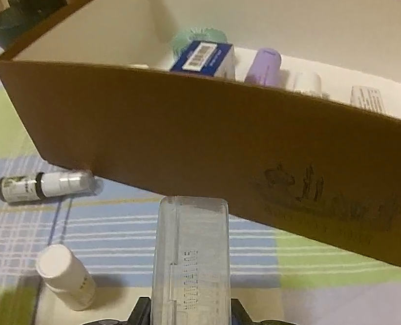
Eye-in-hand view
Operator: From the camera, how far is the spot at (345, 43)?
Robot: 372 millimetres
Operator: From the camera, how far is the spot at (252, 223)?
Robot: 260 millimetres
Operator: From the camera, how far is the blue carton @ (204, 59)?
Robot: 302 millimetres
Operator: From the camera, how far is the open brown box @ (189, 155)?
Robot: 236 millimetres
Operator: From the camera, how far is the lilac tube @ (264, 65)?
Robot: 362 millimetres
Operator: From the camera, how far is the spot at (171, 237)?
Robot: 128 millimetres
